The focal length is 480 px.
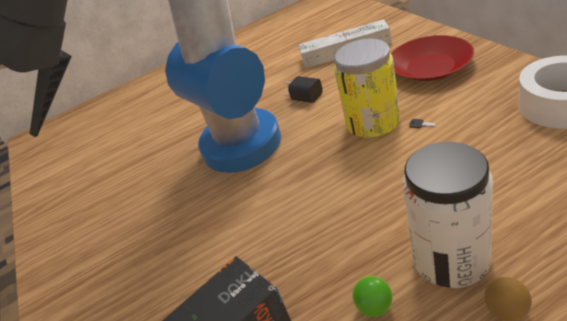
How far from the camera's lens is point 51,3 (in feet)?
1.56

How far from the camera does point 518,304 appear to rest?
0.46m

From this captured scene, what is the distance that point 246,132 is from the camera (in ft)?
2.54

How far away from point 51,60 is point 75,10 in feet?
1.94

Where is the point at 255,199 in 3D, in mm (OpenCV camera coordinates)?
(-42, 58, 721)

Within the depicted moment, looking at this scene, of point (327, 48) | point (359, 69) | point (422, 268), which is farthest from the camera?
point (327, 48)

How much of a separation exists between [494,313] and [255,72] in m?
0.45

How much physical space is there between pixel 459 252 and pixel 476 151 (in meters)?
0.10

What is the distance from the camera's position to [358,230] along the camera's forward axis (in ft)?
2.04

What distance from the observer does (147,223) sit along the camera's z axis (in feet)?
2.44

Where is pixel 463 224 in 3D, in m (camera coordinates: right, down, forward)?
(0.171, 0.060, 0.457)

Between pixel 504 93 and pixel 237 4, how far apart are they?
70.5cm

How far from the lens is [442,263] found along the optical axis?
0.50m

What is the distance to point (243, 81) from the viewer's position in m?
0.71

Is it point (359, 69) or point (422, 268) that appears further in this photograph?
point (359, 69)

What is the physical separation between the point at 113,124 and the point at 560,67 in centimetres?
83.0

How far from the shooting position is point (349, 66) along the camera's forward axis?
2.247 feet

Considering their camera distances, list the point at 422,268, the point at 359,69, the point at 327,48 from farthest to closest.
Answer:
the point at 327,48 > the point at 359,69 > the point at 422,268

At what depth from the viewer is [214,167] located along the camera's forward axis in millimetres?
788

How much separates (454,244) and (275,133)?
383mm

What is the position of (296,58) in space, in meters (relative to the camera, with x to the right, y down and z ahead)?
(0.027, -0.218, 1.030)
